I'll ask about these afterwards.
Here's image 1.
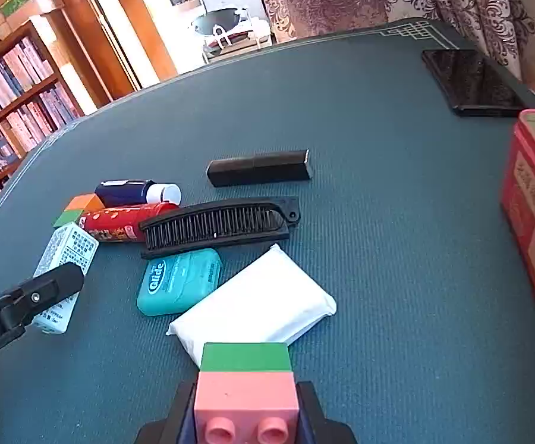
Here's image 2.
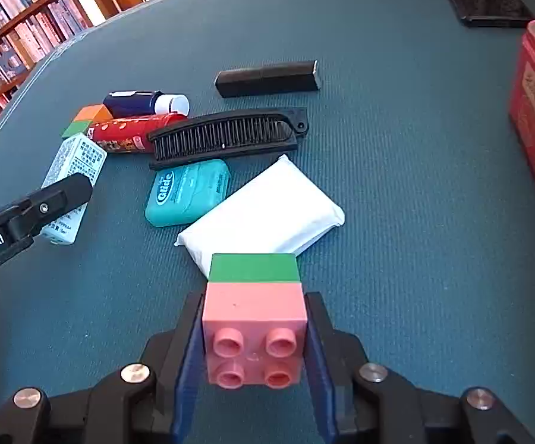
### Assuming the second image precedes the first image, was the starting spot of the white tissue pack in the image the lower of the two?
No

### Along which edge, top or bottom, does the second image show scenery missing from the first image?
Bottom

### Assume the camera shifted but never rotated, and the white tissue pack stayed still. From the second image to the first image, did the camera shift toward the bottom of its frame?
No

